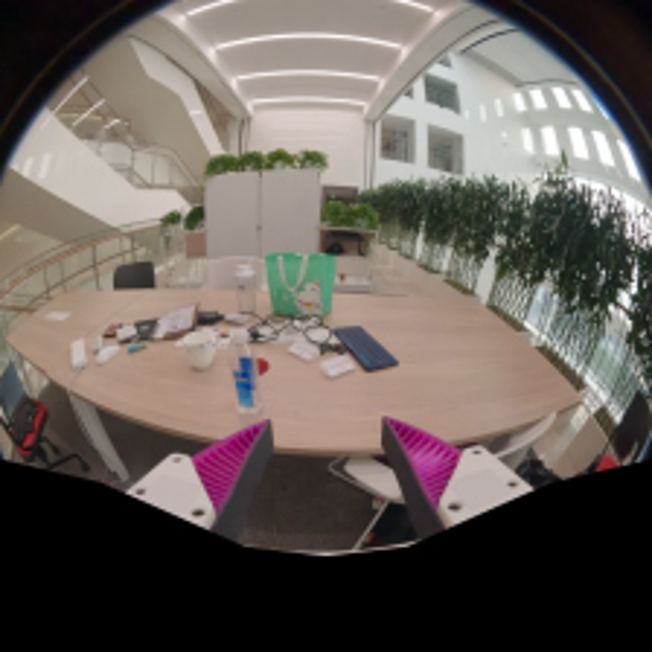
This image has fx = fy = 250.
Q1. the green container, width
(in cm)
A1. Roughly 26.7cm

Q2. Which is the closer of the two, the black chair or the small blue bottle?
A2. The small blue bottle

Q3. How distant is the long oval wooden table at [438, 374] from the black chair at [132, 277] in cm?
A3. Roughly 232.4cm

